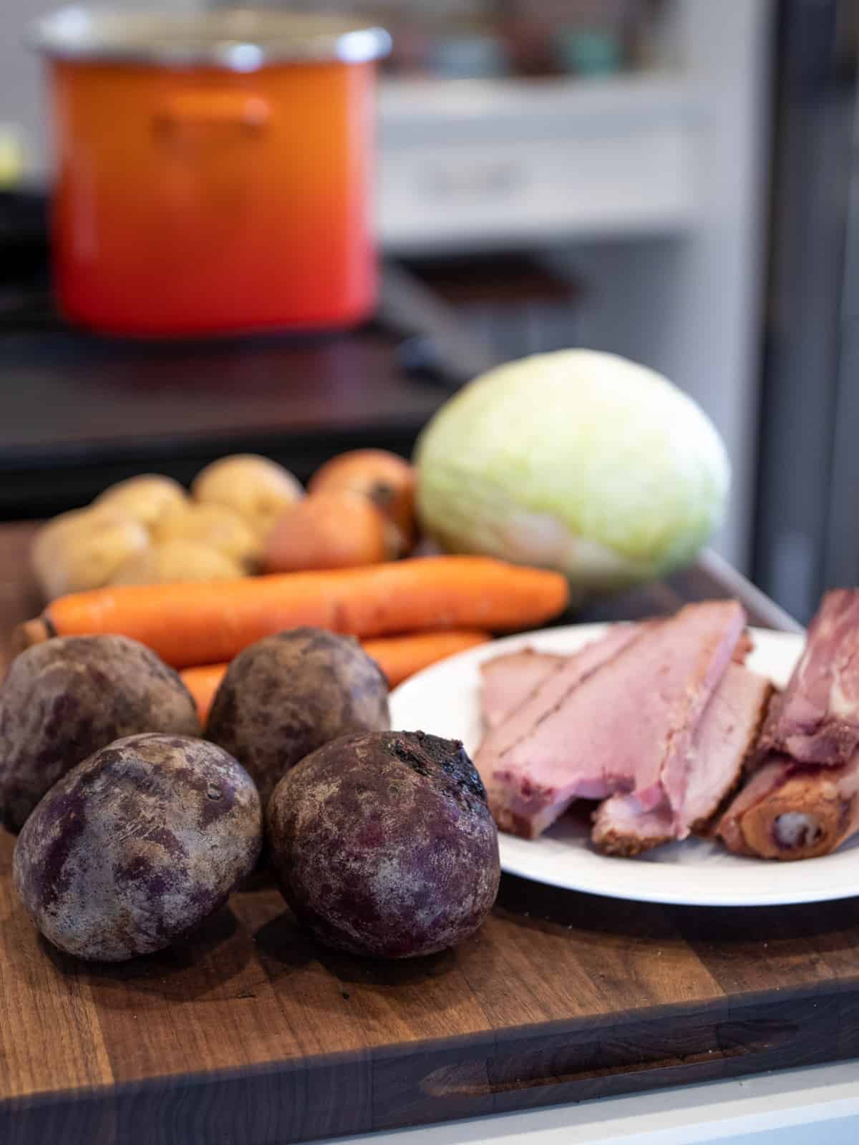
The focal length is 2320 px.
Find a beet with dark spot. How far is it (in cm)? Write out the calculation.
Position in the image: (386, 844)
Endpoints: (292, 771), (482, 919)
Apparent size = √((482 - 292)² + (919 - 771)²) = 241 px
True size ≈ 8.3 cm
Depth = focal length × true size / apparent size = 2320 × 8.3 / 241 = 79.9 cm
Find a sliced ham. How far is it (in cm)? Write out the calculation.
Position in the image: (612, 723)
Endpoints: (492, 812), (744, 622)
Apparent size = √((744 - 492)² + (812 - 622)²) = 316 px
True size ≈ 12.0 cm
Depth = focal length × true size / apparent size = 2320 × 12.0 / 316 = 88.1 cm
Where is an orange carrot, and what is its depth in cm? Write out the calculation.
Position in the image: (312, 602)
Endpoints: (18, 635), (564, 589)
Apparent size = √((564 - 18)² + (635 - 589)²) = 548 px
True size ≈ 24.4 cm
Depth = focal length × true size / apparent size = 2320 × 24.4 / 548 = 103.3 cm
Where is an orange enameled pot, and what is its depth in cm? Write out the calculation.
Position in the image: (212, 169)
Endpoints: (37, 43), (374, 283)
Apparent size = √((374 - 37)² + (283 - 43)²) = 414 px
True size ≈ 25.2 cm
Depth = focal length × true size / apparent size = 2320 × 25.2 / 414 = 141.2 cm
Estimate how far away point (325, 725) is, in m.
0.864
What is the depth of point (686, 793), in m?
0.864
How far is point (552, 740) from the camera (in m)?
0.883
